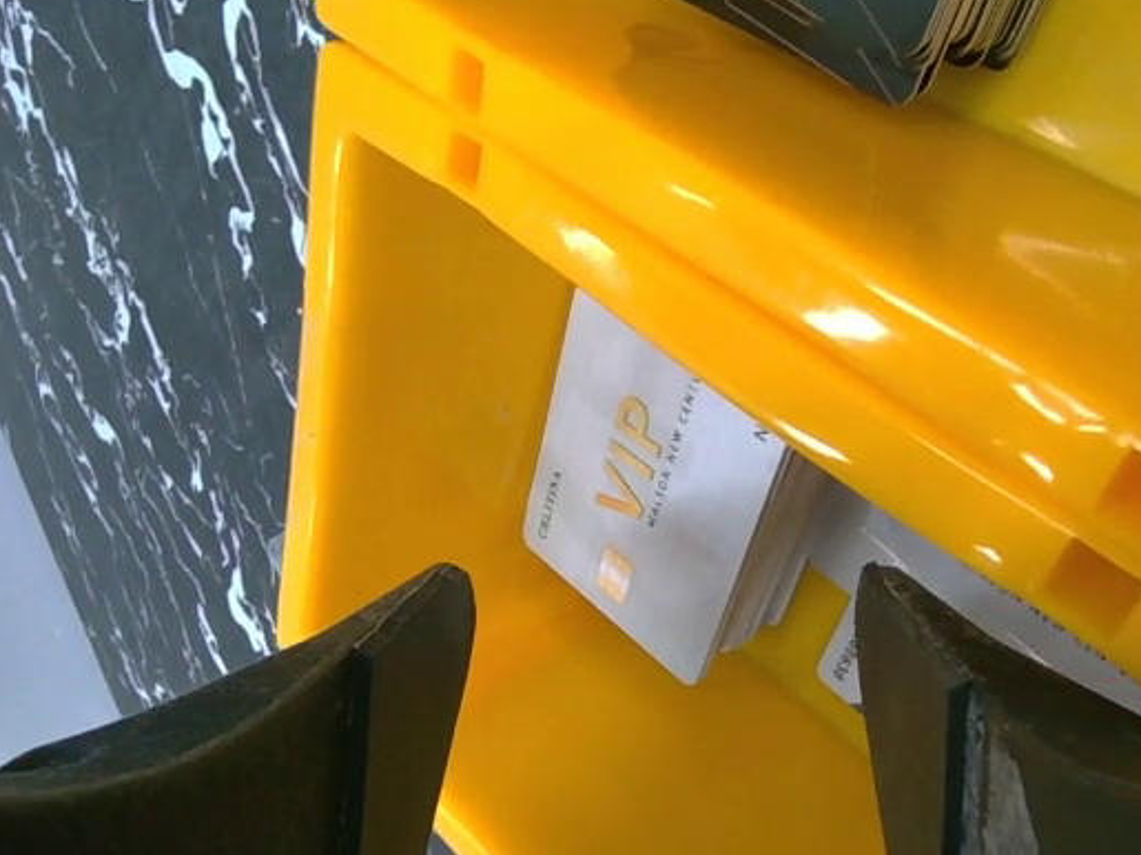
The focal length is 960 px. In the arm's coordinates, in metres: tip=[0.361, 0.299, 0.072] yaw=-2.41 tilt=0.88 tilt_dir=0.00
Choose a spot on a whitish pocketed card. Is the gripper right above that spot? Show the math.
Whitish pocketed card: at (656, 464)
Going straight down, the gripper lands at: (771, 535)
Offset right in the image ≈ -0.022 m
Offset up in the image ≈ 0.009 m
Image right, in the arm's axes = (cos(yaw), sin(yaw)) = (cos(-2.41), sin(-2.41)) = (-0.744, -0.668)
Image up, in the arm's axes = (-sin(yaw), cos(yaw)) = (0.668, -0.744)
Move = offset right × image right + offset up × image up = -0.022 × (-0.744, -0.668) + 0.009 × (0.668, -0.744) = (0.022, 0.008) m
Goal = tip + move = (0.361, 0.299) + (0.022, 0.008) = (0.383, 0.307) m
Distance to move = √(0.022² + 0.008²) = 0.023 m
Lined up (within 0.02 m)? 0.023 ≥ 0.02, so no
